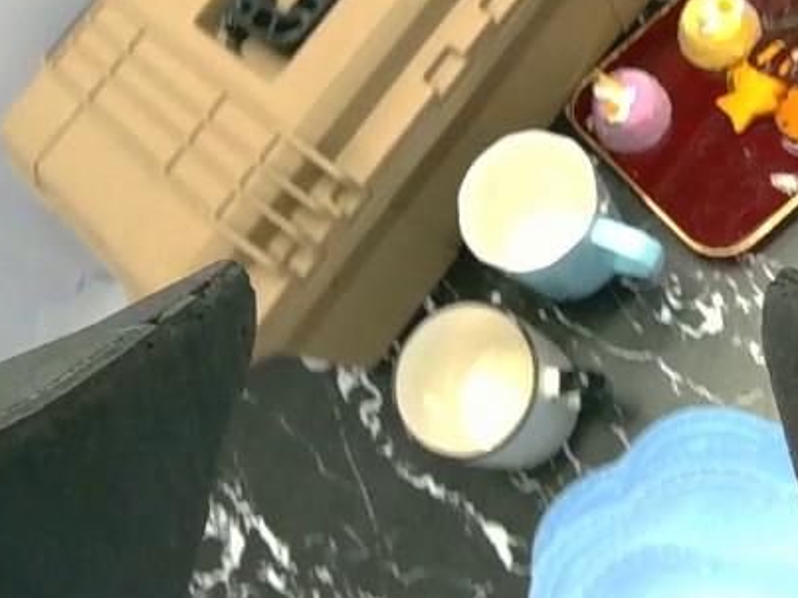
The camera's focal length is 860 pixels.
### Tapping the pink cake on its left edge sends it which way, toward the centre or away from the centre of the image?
Away from the centre

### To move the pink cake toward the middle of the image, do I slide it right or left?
Left

